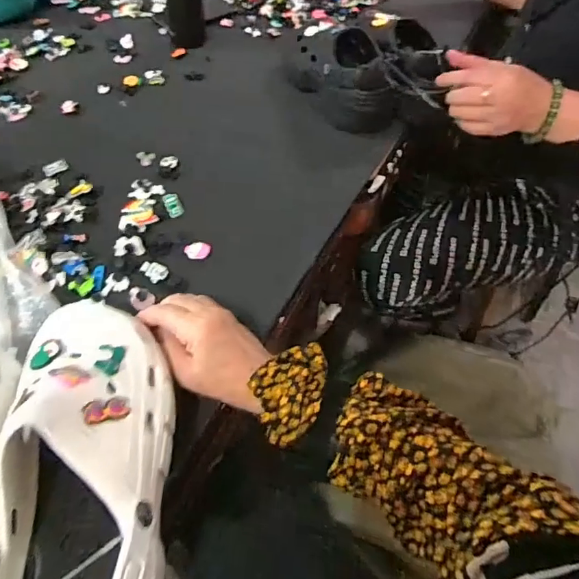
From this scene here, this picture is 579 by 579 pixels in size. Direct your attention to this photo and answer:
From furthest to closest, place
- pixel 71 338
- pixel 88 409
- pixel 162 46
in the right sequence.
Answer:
pixel 162 46
pixel 71 338
pixel 88 409

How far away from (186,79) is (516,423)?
88.2 cm

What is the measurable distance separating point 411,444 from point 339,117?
45.0 cm

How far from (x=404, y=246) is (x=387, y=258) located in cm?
3.6

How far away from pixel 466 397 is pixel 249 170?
0.62 meters

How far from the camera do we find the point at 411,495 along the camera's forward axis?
37.2 cm

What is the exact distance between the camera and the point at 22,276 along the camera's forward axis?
0.49 m

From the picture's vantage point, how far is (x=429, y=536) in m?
0.38

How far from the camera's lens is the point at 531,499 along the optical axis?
328 mm

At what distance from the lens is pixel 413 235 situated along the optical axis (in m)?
0.83

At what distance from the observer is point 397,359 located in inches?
39.15

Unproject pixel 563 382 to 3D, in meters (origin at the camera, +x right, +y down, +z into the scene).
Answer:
(0.723, 0.235, 1.395)

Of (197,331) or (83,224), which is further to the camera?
(83,224)

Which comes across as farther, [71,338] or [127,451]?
[71,338]

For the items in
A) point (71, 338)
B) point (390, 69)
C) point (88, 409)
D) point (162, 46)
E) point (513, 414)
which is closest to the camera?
point (88, 409)

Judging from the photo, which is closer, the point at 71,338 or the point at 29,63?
the point at 71,338

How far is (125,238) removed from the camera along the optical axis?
51.8 centimetres

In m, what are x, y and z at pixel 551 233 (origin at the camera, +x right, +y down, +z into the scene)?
(0.451, -0.104, 0.872)

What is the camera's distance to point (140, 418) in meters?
0.36

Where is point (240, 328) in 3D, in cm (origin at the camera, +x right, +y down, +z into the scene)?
(-4.6, 3.2, 43.6)

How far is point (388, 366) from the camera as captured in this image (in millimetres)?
997

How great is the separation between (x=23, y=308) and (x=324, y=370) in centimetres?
29.9

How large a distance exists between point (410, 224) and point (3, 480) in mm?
706
